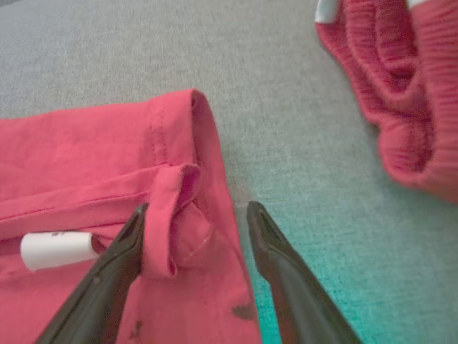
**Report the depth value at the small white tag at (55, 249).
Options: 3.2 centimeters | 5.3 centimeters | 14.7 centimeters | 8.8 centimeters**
8.8 centimeters

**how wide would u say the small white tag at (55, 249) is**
1.4 centimeters

